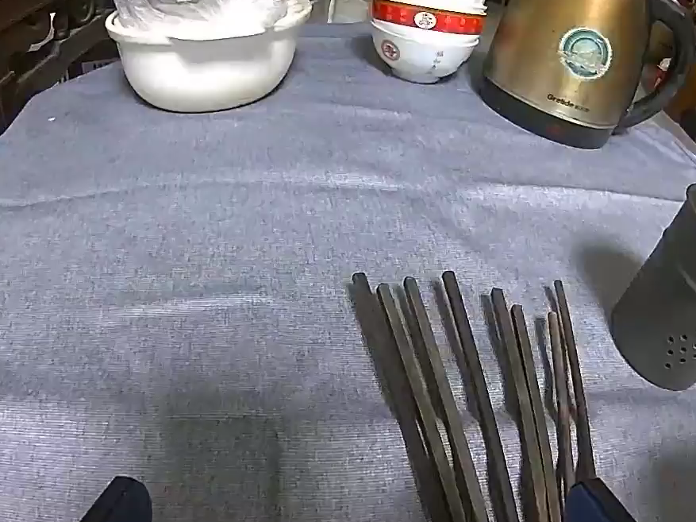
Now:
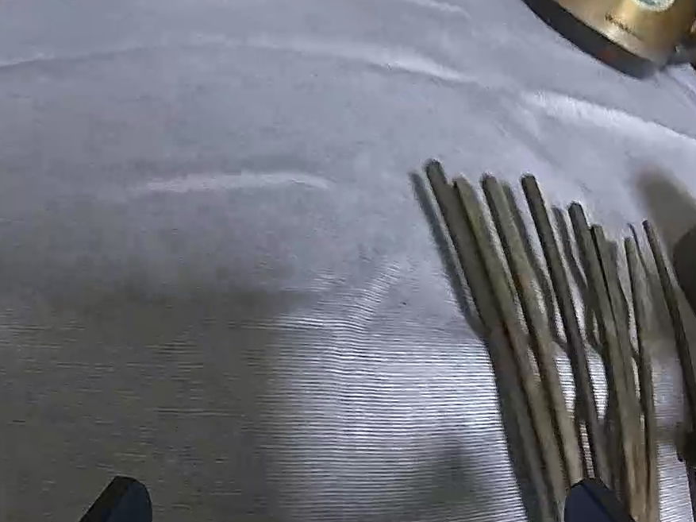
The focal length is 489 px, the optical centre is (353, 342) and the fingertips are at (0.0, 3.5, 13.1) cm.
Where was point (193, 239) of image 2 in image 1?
[165, 354]
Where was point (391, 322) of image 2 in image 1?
[319, 410]
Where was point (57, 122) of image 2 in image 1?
[59, 258]
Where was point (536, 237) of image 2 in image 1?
[453, 327]
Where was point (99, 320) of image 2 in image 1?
[92, 416]
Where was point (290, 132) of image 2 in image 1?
[246, 257]
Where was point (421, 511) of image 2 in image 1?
out of view
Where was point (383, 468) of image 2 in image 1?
out of view
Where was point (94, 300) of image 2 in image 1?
[89, 401]
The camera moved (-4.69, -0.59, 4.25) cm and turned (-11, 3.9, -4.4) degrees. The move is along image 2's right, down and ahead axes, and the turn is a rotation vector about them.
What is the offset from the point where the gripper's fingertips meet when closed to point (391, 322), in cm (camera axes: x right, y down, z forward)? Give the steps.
Match in image 1: (319, 410)
Lens distortion: small
With the camera's turn undone = (319, 410) rotated by (11, -3.9, 4.4) degrees = (284, 312)
Disparity in x = 284 − 391 = -107 px
Pixels from centre = 284 − 353 = -69 px
Depth = (focal length × move right − pixels from centre × move ahead) ÷ disparity = (489 × (-4.69) − (-69) × 4.25) ÷ (-107) = (-2293.41 − (-293.25)) ÷ (-107) = -2000.16 ÷ (-107) = 18.7 cm
Right of the camera = (x − centre x) × depth ÷ focal length = (391 − 353) × 18.7 ÷ 489 = 1.5 cm
Down from the camera = (y − centre y) × depth ÷ focal length = (322 − 342) × 18.7 ÷ 489 = -0.8 cm
From the fingertips = (right, down, depth) − fingertips = (1.5, -0.8, 18.7) − (0.0, 3.5, 13.1) = (1.5, -4.3, 5.6) cm
Between the fingers? no
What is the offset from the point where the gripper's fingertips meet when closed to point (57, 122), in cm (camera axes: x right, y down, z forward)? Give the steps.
Match in image 1: (59, 258)
Lens distortion: too large to triangulate
Depth ≈ 19.2 cm
Right of the camera ≈ -14.7 cm
Down from the camera ≈ -10.9 cm
From the fingertips = (right, down, depth) − fingertips = (-14.7, -10.9, 19.2) − (0.0, 3.5, 13.1) = (-14.7, -14.4, 6.1) cm
Between the fingers? no
